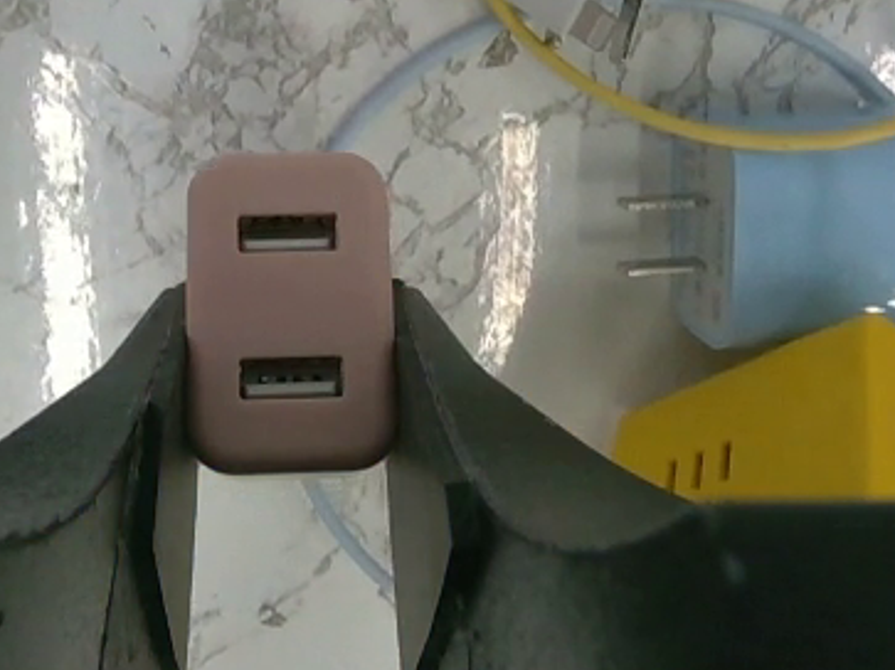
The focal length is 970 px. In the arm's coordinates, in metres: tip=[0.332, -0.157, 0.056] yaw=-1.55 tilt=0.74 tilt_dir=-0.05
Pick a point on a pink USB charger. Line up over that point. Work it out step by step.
Pink USB charger: at (289, 348)
Where the gripper would land: (299, 313)
Gap right in the picture: about -0.003 m
Gap up in the picture: about 0.003 m
Picture right, in the arm's axes = (cos(yaw), sin(yaw)) = (cos(-1.55), sin(-1.55)) = (0.021, -1.000)
Picture up, in the arm's axes = (-sin(yaw), cos(yaw)) = (1.000, 0.021)
Move = gap right * picture right + gap up * picture up = -0.003 * (0.021, -1.000) + 0.003 * (1.000, 0.021) = (0.003, 0.003) m
Target = tip + move = (0.332, -0.157) + (0.003, 0.003) = (0.335, -0.154) m
Distance to move = sqrt(0.003^2 + 0.003^2) = 0.004 m
Lined up before moving (within 0.02 m)? 0.004 < 0.02, so yes
